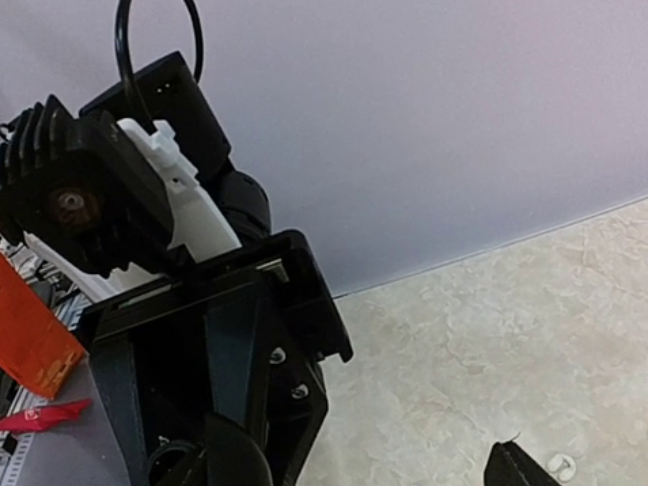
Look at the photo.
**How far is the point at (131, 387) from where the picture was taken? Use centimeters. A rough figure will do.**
Its depth is about 13 centimeters.

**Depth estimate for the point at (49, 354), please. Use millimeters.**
I'd say 687 millimeters.

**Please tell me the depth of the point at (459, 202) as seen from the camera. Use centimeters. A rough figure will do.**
62 centimeters.

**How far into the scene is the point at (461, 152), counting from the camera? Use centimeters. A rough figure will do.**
Estimated at 57 centimeters.

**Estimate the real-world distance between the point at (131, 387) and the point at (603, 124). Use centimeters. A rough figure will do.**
64 centimeters or so.

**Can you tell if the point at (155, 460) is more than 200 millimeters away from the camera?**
no

